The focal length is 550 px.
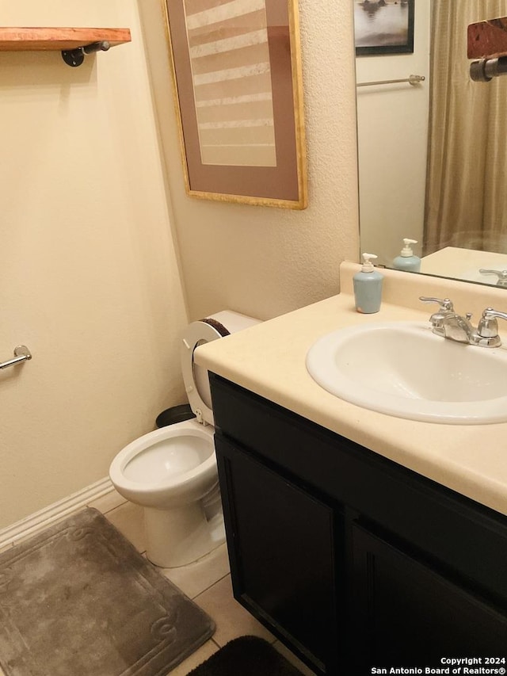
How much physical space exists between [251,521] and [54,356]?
3.49 feet

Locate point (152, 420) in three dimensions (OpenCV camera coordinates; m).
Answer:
(-0.44, 0.36, 2.38)

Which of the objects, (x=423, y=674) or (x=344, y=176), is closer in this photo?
(x=423, y=674)

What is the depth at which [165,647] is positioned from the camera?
1586 mm

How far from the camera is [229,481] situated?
4.61 ft

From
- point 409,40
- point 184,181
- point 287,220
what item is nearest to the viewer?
point 409,40

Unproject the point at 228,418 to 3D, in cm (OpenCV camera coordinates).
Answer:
(-6, 19, 132)

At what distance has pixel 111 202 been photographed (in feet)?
6.61

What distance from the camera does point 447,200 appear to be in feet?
4.36

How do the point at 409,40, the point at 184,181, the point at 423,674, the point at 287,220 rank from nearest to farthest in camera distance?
the point at 423,674 → the point at 409,40 → the point at 287,220 → the point at 184,181

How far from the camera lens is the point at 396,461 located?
0.90 metres

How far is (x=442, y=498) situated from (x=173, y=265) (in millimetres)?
1619

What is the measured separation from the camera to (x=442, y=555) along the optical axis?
2.96ft

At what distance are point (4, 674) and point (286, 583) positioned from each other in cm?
90

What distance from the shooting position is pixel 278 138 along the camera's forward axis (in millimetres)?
1566

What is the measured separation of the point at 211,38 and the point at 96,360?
1210 millimetres

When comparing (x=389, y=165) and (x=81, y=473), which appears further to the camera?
(x=81, y=473)

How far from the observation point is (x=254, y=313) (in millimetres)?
1949

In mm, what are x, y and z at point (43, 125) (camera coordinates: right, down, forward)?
(-691, -700, 1811)

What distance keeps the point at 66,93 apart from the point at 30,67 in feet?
0.43

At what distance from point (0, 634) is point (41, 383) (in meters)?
0.82

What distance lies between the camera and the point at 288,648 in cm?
145
